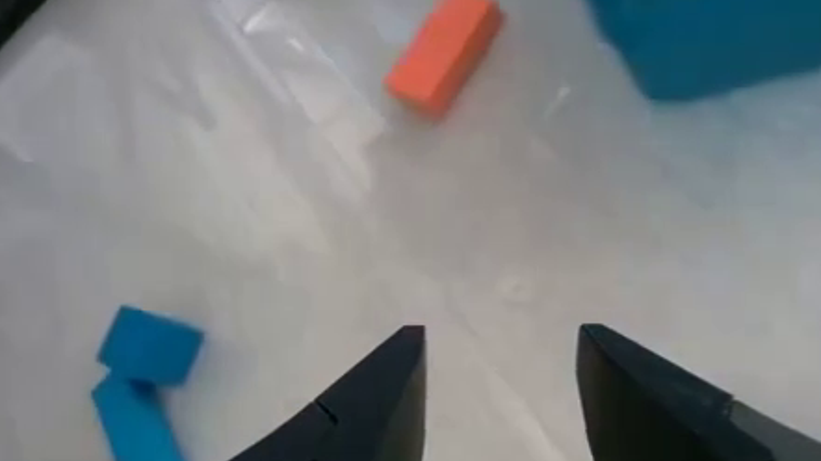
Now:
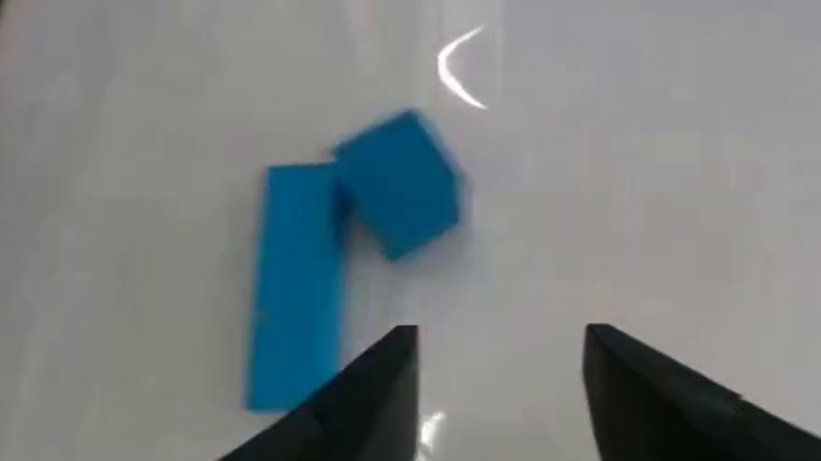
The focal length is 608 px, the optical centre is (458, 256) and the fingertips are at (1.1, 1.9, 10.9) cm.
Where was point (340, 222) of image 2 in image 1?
[144, 393]
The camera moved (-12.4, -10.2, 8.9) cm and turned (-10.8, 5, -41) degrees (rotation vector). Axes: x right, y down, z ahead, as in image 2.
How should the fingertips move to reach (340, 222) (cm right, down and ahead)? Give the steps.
Match in image 1: (144, 393)
Lens distortion: small
Corrected for the turn = (144, 393) rotated by (10.8, -5, 41) degrees = (100, 18)
Parallax in x = 100 - 340 = -240 px
Pixels from centre = 100 - 458 = -358 px
Depth = (focal length * move right - pixels from centre * move ahead) / parallax = (608 * (-12.4) - (-358) * 8.9) / (-240) = (-7539.2 - (-3186.2)) / (-240) = -4353 / (-240) = 18.1 cm
Right of the camera = (x - centre x) * depth / focal length = (340 - 458) * 18.1 / 608 = -3.5 cm
Down from the camera = (y - centre y) * depth / focal length = (222 - 256) * 18.1 / 608 = -1.0 cm
From the fingertips = (right, down, depth) - fingertips = (-3.5, -1.0, 18.1) - (1.1, 1.9, 10.9) = (-4.6, -2.9, 7.2) cm
Is that point where the fingertips would close? no
